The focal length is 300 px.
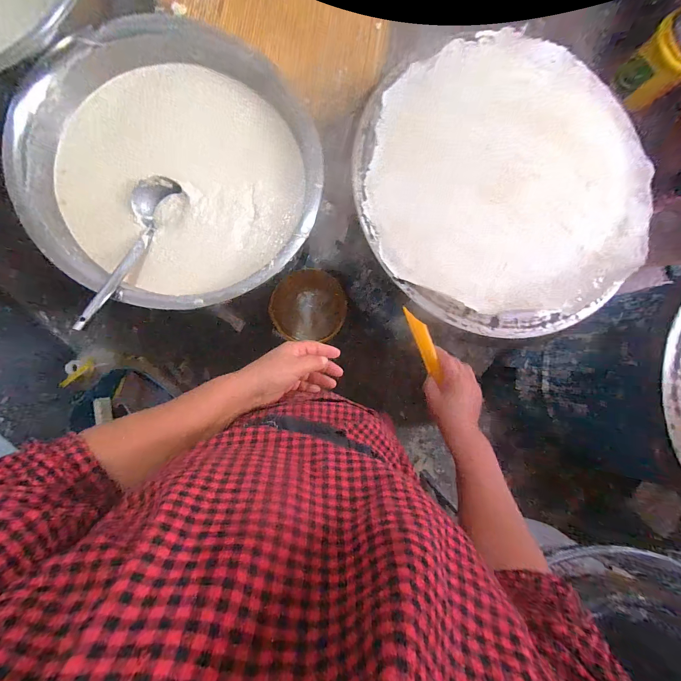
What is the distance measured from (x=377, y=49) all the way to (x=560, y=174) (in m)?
0.579

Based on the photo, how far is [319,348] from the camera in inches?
16.06

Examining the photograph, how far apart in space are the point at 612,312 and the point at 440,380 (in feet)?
2.378

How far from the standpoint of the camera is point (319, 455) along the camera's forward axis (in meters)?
0.239

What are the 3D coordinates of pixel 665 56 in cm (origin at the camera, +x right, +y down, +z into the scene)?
(137.4, -120.3, 127.1)

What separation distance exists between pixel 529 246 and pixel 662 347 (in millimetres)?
369

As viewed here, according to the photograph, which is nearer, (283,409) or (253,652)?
(253,652)

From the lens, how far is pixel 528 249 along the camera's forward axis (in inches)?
23.83

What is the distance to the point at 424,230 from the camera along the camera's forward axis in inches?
23.60

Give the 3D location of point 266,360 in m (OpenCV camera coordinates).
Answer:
(-0.086, 0.023, 0.350)

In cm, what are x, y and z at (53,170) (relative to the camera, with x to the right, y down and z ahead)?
(-54.3, -32.1, 56.9)

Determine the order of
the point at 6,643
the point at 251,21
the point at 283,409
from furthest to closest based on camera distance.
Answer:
the point at 251,21
the point at 283,409
the point at 6,643

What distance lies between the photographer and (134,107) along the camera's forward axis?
0.607 metres

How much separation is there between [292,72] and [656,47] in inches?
66.54

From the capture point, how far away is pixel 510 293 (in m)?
0.597

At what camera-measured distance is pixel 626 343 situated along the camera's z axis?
0.737 m

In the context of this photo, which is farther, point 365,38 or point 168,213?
point 365,38

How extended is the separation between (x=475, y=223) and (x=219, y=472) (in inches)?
24.61

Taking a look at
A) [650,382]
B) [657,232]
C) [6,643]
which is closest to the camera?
[6,643]

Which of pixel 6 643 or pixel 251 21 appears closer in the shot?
pixel 6 643

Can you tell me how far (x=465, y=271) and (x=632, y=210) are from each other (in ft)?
1.235

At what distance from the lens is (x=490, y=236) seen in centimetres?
59.9

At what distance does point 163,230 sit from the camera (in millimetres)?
610
